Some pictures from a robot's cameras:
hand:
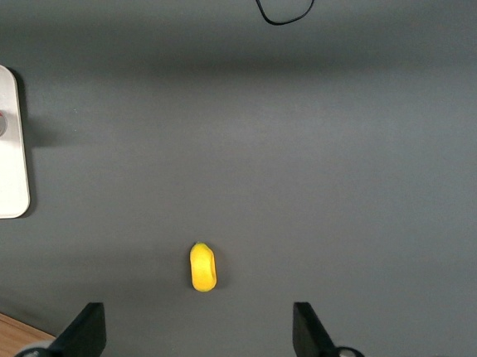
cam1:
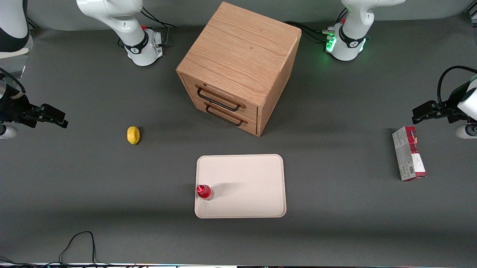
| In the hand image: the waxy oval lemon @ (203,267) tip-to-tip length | 3.4in. |
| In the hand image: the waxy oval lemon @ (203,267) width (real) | 1.7in. |
